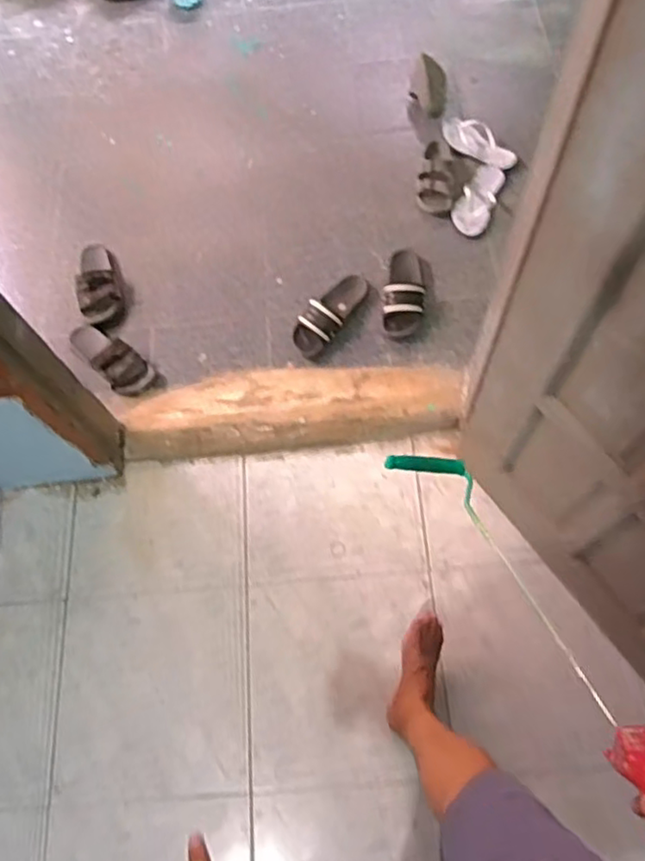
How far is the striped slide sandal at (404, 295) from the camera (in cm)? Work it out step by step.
Opposite edges: (406, 249), (399, 341)
True size: about 23.5 cm
Size in pixels = sqrt((406 - 399)^2 + (341 - 249)^2) = 92 px
Focal length: about 630 px
Distance from the camera = focal length * true size / size in pixels = 630 * 23.5 / 92 = 160.9 cm
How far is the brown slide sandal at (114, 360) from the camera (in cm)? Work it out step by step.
Opposite edges: (81, 326), (146, 392)
True size: about 23.4 cm
Size in pixels = sqrt((146 - 81)^2 + (392 - 326)^2) = 93 px
Distance from the camera = focal length * true size / size in pixels = 630 * 23.4 / 93 = 158.5 cm
